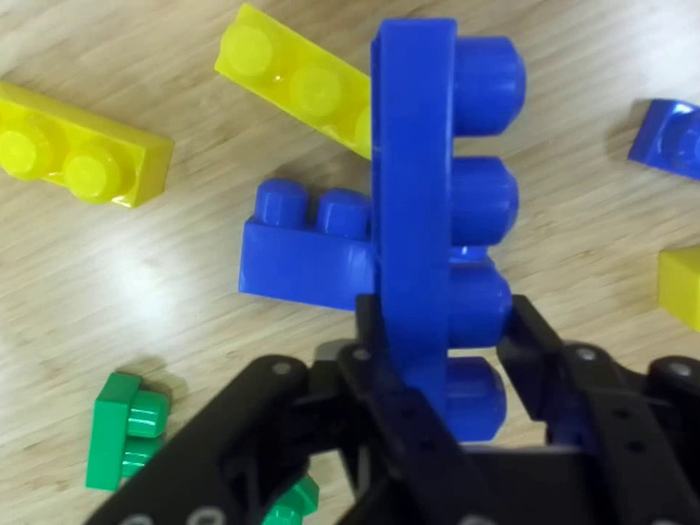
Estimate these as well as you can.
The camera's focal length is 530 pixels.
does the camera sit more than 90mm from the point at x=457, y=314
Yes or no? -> yes
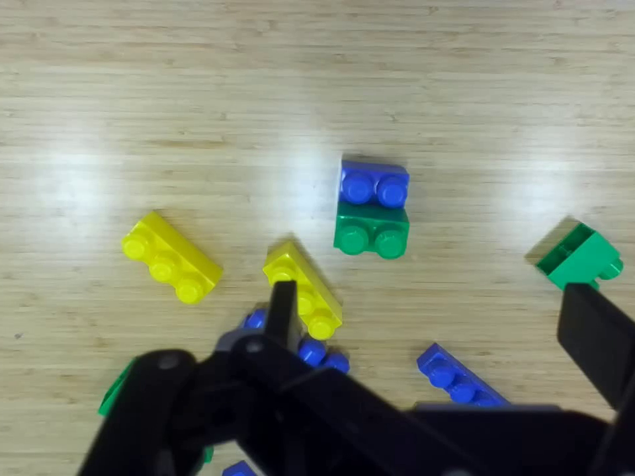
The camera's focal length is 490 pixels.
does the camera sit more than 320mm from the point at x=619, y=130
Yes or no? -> yes
